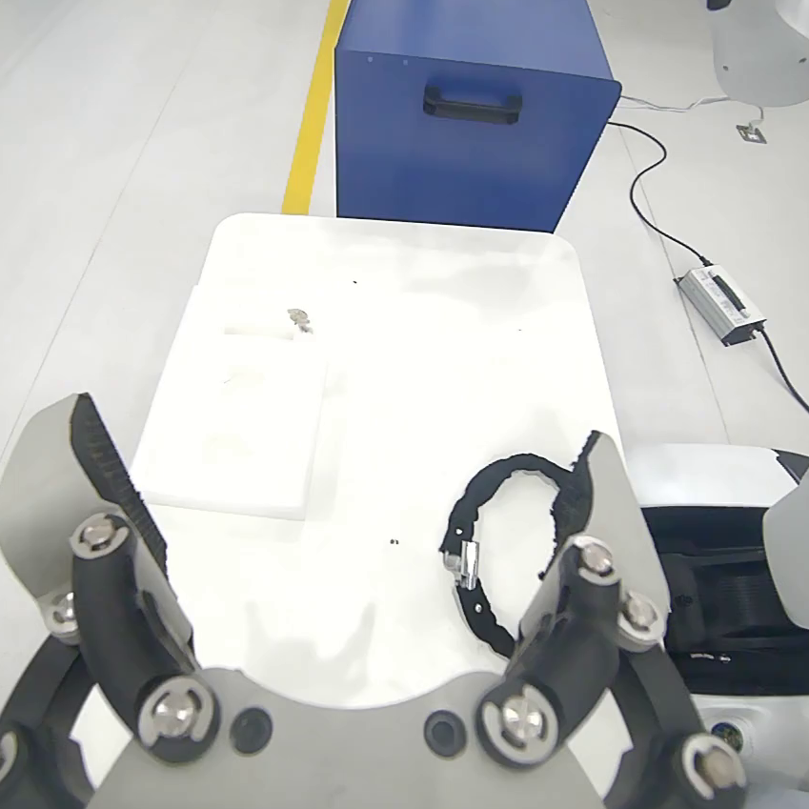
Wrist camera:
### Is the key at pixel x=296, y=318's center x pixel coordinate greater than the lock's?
no

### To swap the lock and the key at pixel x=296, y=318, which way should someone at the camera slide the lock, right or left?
left

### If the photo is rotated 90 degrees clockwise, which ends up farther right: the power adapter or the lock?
the power adapter

